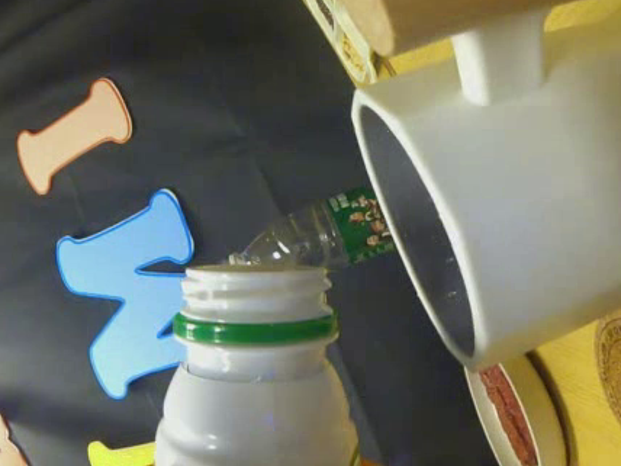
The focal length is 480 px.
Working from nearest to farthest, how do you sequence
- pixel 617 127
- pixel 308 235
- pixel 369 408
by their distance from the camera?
pixel 617 127, pixel 308 235, pixel 369 408

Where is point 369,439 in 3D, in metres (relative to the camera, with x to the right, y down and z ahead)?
(0.104, 0.384, 0.711)

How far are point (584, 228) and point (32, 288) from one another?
104.7cm

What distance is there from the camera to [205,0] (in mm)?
898

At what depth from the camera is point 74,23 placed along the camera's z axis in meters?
0.869

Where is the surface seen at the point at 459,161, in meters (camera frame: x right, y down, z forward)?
(0.026, -0.014, 0.079)

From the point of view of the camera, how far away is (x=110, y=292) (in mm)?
858

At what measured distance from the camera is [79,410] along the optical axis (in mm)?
830

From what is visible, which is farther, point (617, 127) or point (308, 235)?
point (308, 235)

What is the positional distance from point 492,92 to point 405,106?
0.65 inches

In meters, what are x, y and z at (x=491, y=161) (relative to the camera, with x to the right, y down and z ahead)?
(0.032, -0.015, 0.078)

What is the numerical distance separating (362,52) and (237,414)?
415mm

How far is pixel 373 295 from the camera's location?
2.476 feet

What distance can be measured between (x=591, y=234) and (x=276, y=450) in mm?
79

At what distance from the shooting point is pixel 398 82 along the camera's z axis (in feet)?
0.296

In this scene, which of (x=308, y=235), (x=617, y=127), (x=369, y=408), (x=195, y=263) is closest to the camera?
(x=617, y=127)

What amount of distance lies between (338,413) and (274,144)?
77.7 centimetres

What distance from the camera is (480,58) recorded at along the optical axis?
7.1cm

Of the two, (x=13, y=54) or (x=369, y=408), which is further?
(x=13, y=54)

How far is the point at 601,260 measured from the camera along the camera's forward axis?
0.263 feet

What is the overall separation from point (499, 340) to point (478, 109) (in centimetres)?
5.0

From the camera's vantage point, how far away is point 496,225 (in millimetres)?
79

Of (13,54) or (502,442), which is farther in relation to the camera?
(13,54)
